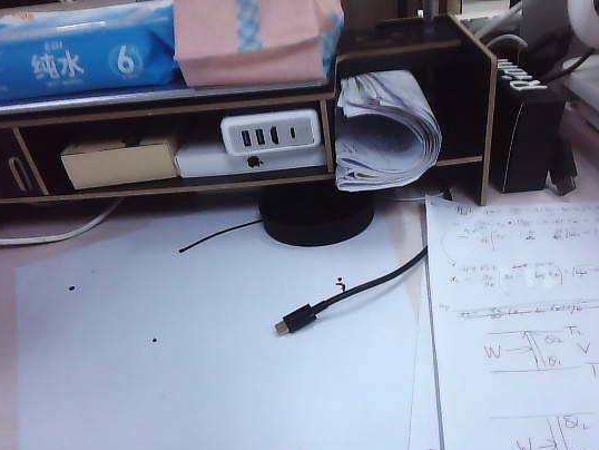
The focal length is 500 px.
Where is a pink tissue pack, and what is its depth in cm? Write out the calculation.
Position in the image: (232, 41)
Edges: (176, 43), (336, 43)
Apparent size = 336 - 176 = 160 px
Physical size ≈ 11.8 cm
Depth = focal length * physical size / apparent size = 500 * 11.8 / 160 = 36.9 cm
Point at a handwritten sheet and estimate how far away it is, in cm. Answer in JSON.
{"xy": [560, 300], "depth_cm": 32.7}
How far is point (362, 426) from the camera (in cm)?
26.2
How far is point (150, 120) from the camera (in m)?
0.452
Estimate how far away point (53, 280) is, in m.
0.403
